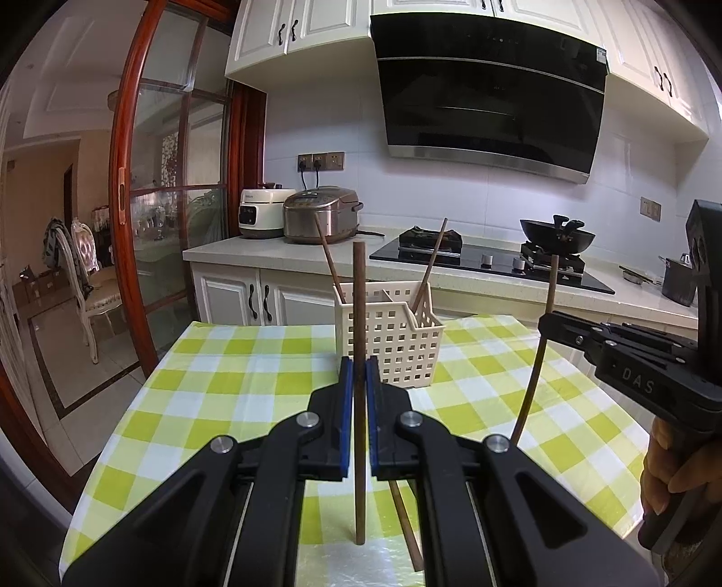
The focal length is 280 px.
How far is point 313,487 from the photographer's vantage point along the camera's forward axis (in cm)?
23.9

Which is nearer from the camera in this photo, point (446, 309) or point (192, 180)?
point (446, 309)

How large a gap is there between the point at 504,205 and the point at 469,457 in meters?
1.261

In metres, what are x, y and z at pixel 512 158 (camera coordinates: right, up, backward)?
(0.617, 0.564, -0.907)

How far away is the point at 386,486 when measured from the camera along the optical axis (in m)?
0.244

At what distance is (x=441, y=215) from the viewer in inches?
46.53

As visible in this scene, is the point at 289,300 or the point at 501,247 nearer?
the point at 289,300

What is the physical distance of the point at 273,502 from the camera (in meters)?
0.046

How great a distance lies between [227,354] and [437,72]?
1.092 m

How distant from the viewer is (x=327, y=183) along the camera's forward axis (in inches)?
50.99

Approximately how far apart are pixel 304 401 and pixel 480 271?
1.875 ft

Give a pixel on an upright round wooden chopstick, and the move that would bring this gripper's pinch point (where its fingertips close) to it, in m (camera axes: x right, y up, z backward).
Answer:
(359, 316), offset (0.000, 0.026, 0.010)

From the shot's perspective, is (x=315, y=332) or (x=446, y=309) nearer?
(x=315, y=332)

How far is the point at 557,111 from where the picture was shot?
67.0 centimetres

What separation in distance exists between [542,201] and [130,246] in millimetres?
1733

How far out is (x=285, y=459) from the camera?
0.060 metres

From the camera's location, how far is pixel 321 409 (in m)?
0.086

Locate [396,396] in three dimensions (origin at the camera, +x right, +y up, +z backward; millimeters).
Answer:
(13, -34, -92)
